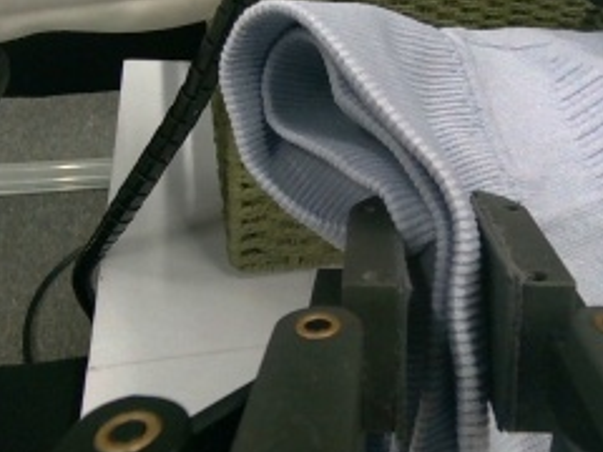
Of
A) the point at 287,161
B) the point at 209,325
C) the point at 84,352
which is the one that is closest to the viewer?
the point at 287,161

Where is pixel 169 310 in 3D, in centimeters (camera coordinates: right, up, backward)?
(-6.4, -4.2, -28.8)

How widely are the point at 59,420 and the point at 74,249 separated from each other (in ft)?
2.896

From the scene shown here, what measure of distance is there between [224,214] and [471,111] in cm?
18.9

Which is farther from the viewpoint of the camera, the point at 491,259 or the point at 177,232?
the point at 177,232

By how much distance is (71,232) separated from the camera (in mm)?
1179

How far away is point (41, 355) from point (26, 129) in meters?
0.625

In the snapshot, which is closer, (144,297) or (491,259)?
(491,259)

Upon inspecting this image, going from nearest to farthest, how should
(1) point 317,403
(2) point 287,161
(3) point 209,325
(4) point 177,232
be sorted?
(1) point 317,403, (2) point 287,161, (3) point 209,325, (4) point 177,232

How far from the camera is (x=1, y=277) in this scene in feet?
3.618

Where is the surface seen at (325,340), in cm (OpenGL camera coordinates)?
(0.3, -1.4, -6.7)

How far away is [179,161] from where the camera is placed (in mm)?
357

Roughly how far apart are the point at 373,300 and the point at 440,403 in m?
0.024

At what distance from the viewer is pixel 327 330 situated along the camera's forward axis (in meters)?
0.069

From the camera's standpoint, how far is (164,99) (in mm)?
397

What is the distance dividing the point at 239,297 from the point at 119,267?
0.216 feet

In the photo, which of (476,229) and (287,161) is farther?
(287,161)

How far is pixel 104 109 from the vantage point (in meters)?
1.446

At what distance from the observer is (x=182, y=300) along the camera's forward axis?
29.1 centimetres

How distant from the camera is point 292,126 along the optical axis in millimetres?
107

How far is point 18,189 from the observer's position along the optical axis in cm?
124.8

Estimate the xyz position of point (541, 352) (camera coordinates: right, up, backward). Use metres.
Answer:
(0.033, -0.018, -0.072)

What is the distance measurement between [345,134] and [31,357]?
3.369 ft
